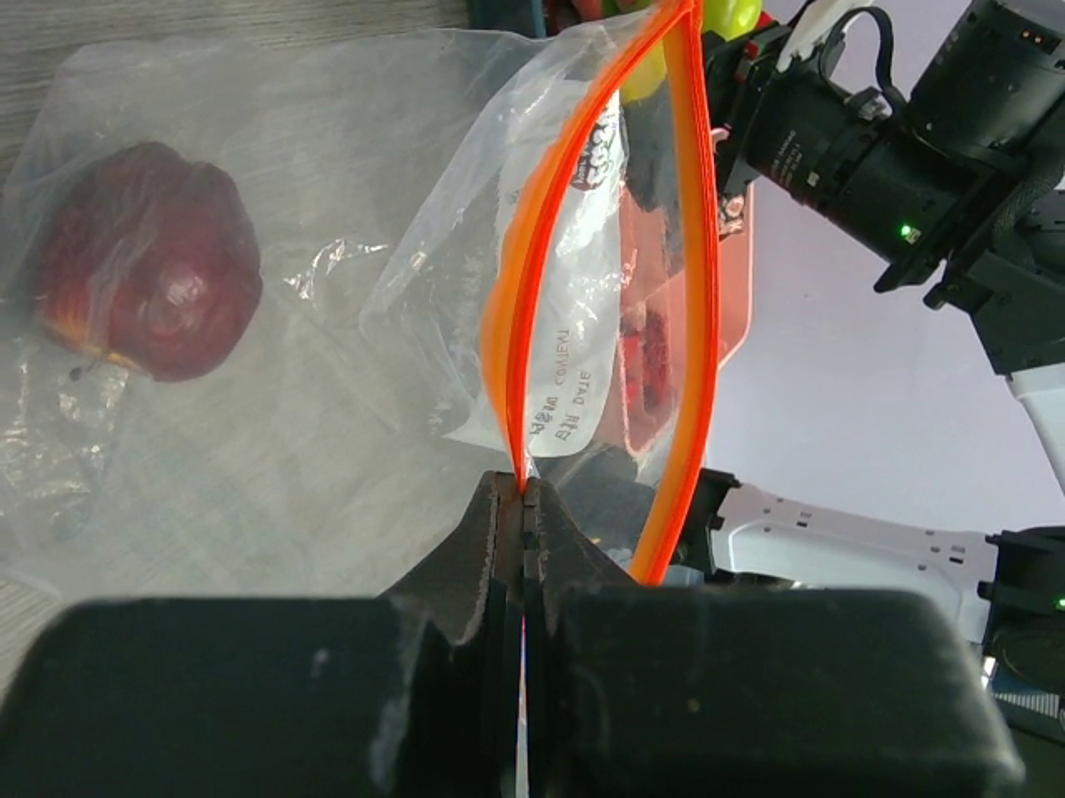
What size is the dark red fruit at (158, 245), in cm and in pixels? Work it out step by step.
True span: about 9.8 cm
Edges: (109, 360), (195, 162)
Apparent span = sqrt((195 - 109)^2 + (360 - 162)^2) = 216 px
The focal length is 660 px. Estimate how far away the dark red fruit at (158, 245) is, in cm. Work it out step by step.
Depth = focal length * true span / apparent span = 660 * 9.8 / 216 = 29.9 cm
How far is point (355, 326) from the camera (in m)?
0.387
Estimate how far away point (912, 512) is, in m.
0.796
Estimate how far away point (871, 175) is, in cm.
31.8
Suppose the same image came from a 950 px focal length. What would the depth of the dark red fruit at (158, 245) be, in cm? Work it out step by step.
Depth = focal length * true span / apparent span = 950 * 9.8 / 216 = 43.1 cm
